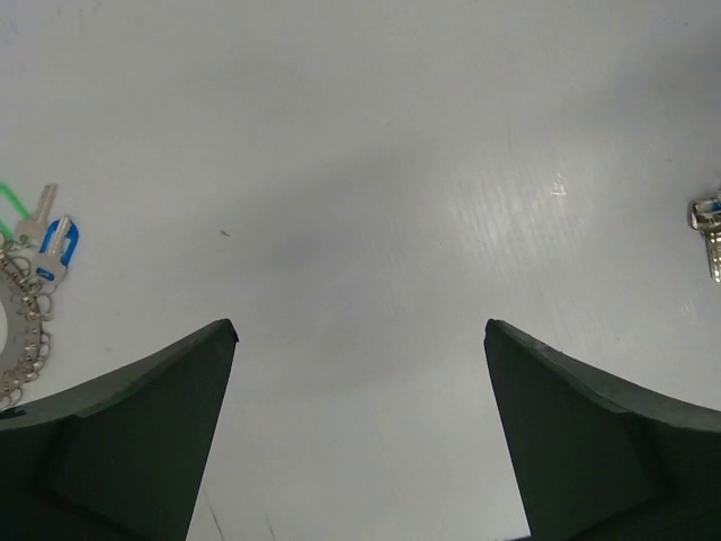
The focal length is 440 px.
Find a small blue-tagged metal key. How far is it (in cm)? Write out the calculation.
Position in the image: (51, 262)
Opposite edges: (43, 278), (71, 220)
Size in the image = √((71 - 43)² + (278 - 220)²) = 64 px
True size ≈ 5.0 cm
Depth = focal length × true size / size in the image = 440 × 5.0 / 64 = 34.4 cm
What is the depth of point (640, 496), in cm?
6.7
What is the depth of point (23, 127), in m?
0.315
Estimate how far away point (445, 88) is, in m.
0.281
